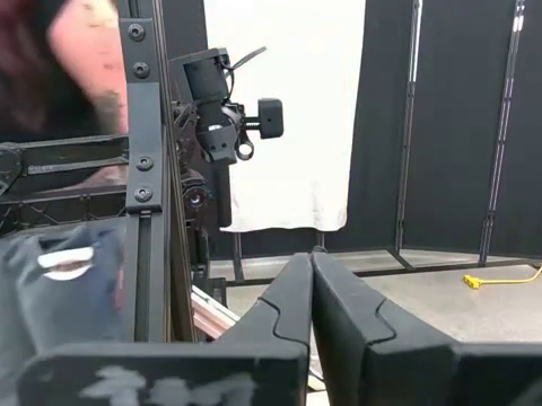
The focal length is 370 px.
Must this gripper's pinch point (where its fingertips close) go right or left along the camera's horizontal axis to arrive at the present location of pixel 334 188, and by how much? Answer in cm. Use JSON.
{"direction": "right", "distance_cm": 37.8}

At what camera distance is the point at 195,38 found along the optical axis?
77.89 inches

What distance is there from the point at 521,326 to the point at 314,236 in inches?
46.54

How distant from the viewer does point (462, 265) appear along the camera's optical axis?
7.240ft

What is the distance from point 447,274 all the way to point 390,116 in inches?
39.00

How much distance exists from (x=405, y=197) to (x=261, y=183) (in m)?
0.923

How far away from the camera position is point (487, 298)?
1849mm

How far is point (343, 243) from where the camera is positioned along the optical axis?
240.9cm

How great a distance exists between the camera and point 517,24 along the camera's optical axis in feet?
6.592

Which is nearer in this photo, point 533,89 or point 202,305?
point 202,305

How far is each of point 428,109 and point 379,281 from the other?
3.463ft

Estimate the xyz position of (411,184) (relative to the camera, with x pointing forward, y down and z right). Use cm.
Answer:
(228.6, -11.7, 88.1)

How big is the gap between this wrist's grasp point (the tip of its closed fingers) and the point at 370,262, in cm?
231.3

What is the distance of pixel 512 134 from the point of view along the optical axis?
2.148 meters

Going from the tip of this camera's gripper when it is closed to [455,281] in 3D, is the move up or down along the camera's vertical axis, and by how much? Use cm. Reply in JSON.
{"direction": "down", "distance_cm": 42.1}

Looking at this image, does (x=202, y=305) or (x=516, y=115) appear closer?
(x=202, y=305)

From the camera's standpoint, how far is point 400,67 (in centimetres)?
212.1

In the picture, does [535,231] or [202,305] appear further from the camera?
[535,231]

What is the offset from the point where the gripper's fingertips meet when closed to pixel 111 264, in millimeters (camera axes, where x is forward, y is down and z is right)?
(91, 15, -99)

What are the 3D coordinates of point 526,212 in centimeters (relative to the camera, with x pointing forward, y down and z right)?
(222.3, 5.9, 157.3)

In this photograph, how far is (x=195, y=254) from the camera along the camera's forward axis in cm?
52.6

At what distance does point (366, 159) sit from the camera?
7.422 feet

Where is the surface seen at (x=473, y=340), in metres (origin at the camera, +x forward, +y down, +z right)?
(1.541, 0.585, 0.865)

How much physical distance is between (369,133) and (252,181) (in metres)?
0.769

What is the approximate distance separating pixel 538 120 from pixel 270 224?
66.73 inches
